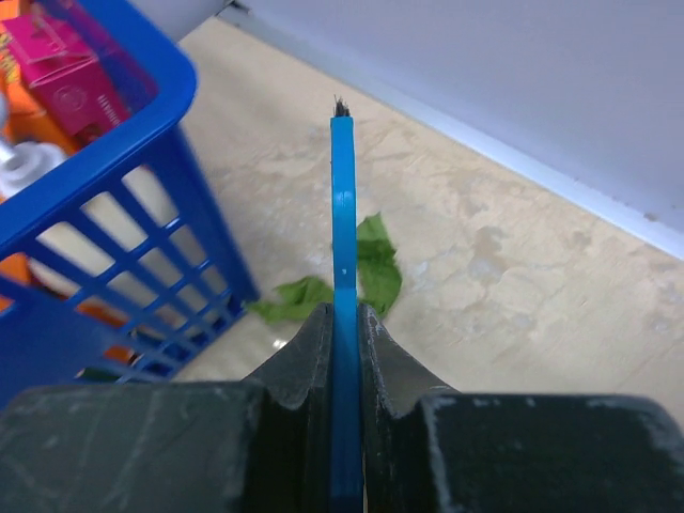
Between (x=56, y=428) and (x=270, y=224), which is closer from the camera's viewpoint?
(x=56, y=428)

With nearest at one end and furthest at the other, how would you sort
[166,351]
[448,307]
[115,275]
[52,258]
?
[52,258], [115,275], [166,351], [448,307]

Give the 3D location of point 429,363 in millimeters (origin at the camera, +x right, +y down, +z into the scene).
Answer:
(53, 68, 282)

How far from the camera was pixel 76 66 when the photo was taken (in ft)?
0.657

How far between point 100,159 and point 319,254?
20.8 cm

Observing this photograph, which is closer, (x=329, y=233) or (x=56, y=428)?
(x=56, y=428)

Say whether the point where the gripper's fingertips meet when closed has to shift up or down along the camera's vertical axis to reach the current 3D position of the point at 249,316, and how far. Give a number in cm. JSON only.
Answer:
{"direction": "down", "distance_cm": 2.2}

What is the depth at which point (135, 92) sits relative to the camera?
175mm

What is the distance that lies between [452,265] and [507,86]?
15.0 cm

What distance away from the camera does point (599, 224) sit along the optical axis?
31.1 cm

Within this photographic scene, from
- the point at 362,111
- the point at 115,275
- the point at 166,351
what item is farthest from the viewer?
the point at 362,111

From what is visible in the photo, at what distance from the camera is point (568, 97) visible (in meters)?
0.300

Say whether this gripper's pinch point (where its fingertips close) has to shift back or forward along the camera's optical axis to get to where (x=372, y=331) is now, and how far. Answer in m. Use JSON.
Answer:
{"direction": "back", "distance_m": 0.036}

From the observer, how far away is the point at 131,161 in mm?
136

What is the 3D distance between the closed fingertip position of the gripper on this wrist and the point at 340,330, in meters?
0.027

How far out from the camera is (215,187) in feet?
1.186

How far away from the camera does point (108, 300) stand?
0.598 ft

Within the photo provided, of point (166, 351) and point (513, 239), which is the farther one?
point (513, 239)

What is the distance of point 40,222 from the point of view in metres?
0.118

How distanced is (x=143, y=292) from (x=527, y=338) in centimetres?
23.6

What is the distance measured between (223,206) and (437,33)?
22.4cm

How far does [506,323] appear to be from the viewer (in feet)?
0.945

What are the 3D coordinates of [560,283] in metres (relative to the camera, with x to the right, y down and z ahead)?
(0.148, 0.015, 0.296)

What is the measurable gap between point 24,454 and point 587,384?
30.1cm

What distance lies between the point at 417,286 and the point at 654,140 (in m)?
0.189

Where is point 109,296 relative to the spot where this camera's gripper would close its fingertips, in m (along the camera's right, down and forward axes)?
(-0.103, -0.003, 0.031)

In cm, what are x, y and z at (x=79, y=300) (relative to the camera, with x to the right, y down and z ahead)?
(-10.9, 1.5, 16.7)
